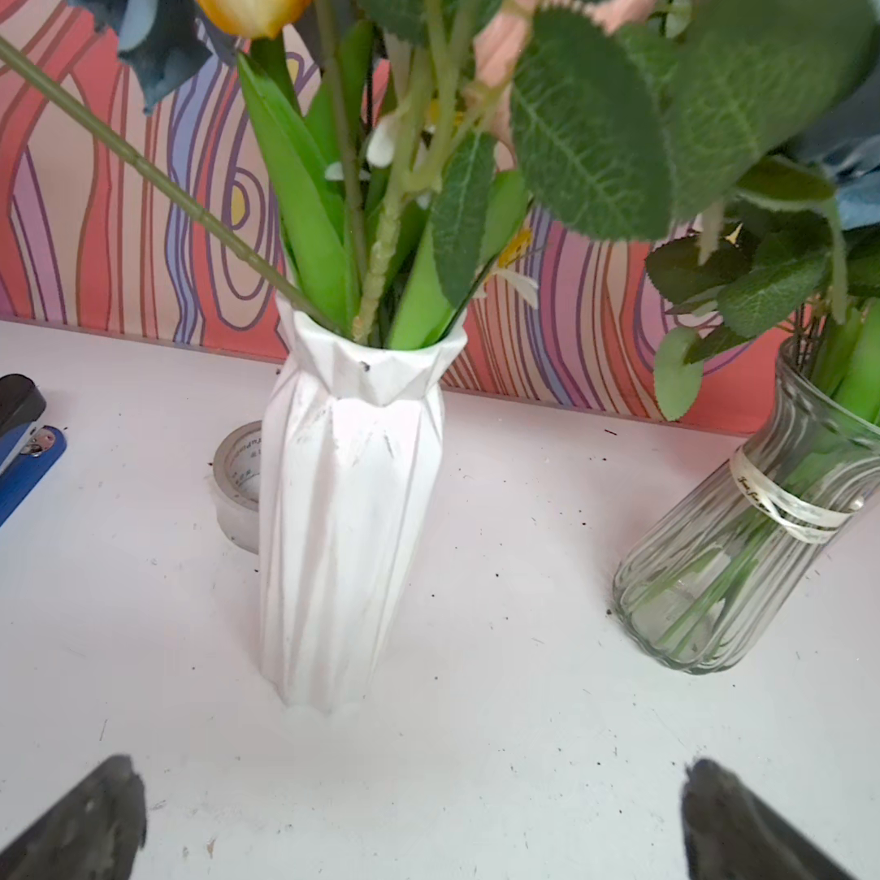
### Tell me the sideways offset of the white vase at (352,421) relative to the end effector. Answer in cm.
left: 1.7cm

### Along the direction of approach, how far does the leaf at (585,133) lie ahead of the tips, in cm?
4.2cm

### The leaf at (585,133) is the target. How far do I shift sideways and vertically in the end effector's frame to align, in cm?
right: 3.0cm, then up: 9.5cm

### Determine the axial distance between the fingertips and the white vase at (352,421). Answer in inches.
4.8in

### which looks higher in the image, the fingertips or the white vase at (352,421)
the white vase at (352,421)

